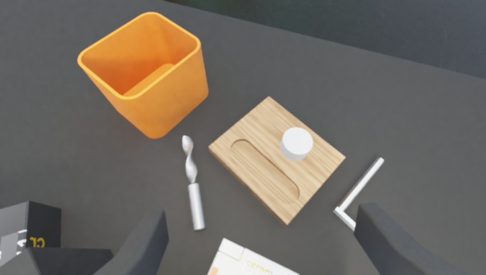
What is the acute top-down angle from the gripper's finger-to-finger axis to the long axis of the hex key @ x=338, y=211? 42 deg
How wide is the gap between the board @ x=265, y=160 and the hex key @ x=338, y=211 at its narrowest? 17 millimetres
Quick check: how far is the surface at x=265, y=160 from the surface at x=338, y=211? 61 millimetres
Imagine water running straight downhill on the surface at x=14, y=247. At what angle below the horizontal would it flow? 0 deg
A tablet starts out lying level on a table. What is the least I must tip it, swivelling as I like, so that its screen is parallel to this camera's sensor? 27 deg
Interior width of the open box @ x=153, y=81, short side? 54 millimetres
